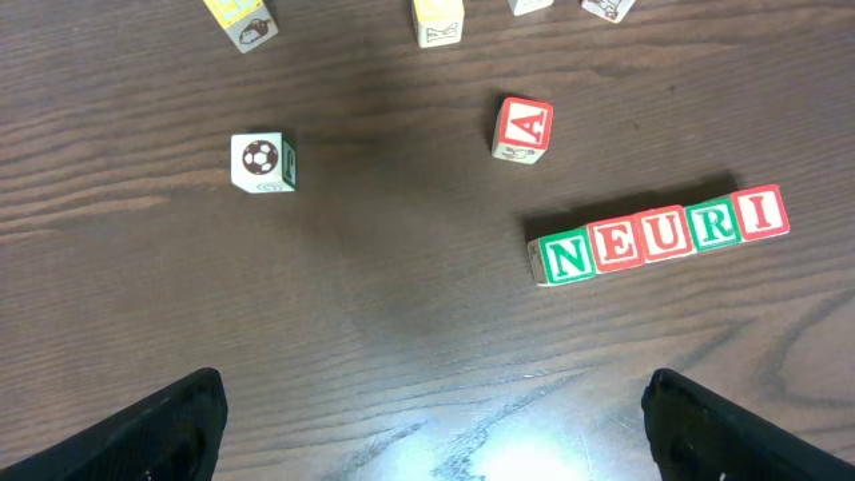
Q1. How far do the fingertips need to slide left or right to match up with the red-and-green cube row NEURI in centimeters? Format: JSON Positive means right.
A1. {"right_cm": 13.4}

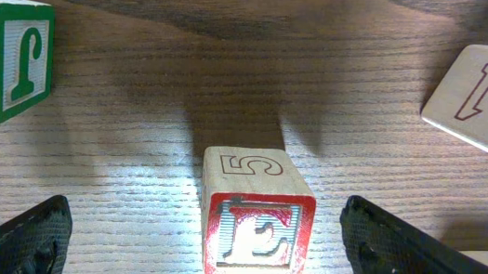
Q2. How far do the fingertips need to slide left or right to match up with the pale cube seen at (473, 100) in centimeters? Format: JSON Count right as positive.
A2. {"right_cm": 8.4}

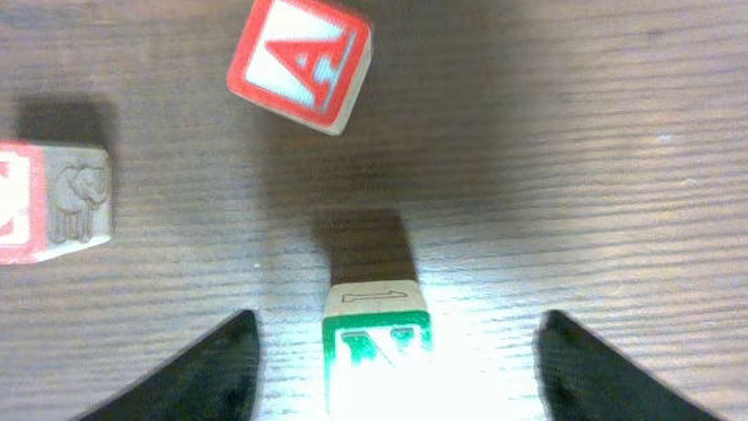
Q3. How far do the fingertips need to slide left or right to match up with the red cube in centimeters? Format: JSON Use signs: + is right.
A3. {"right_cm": -9.2}

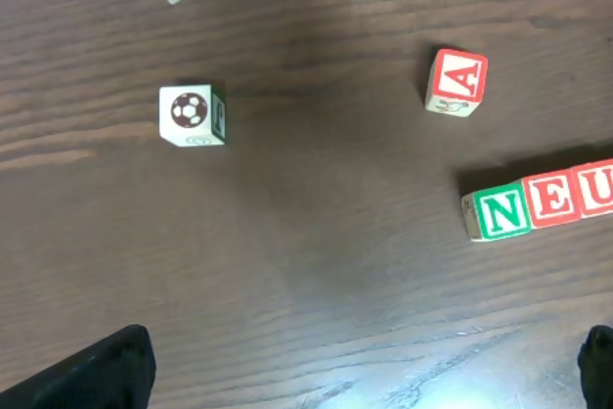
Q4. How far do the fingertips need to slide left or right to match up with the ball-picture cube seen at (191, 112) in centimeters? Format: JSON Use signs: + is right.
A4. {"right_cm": -9.8}

